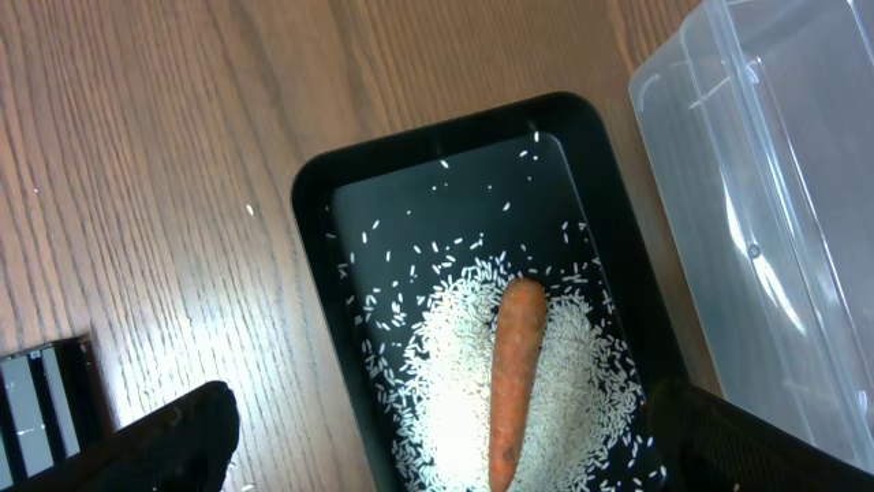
[request] In the camera image, does the carrot fail to be on the gripper's left?
[a] no
[b] yes
[reply] b
[request] If the gripper was sweeping rightward in the camera view to line up with the carrot and stopped now, which describes its error, stopped short or overshot?
[a] stopped short
[b] overshot
[reply] a
